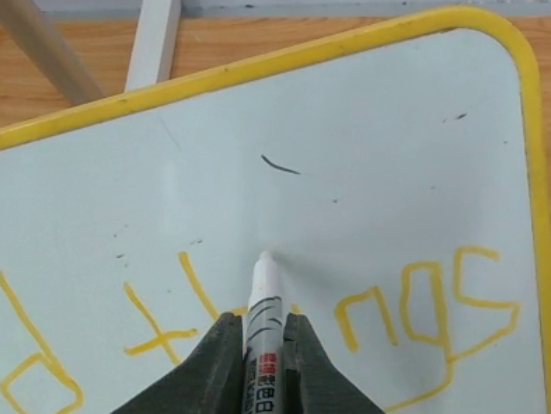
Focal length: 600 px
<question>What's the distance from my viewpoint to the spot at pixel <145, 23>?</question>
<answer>That's 53.8 centimetres.</answer>
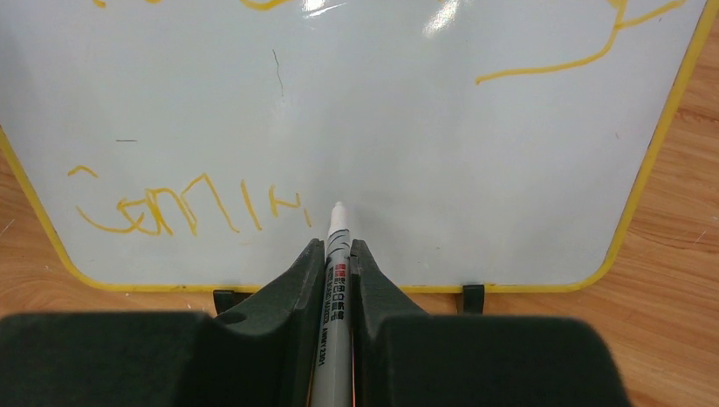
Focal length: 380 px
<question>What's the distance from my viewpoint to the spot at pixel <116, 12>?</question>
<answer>That's 16.4 centimetres.</answer>
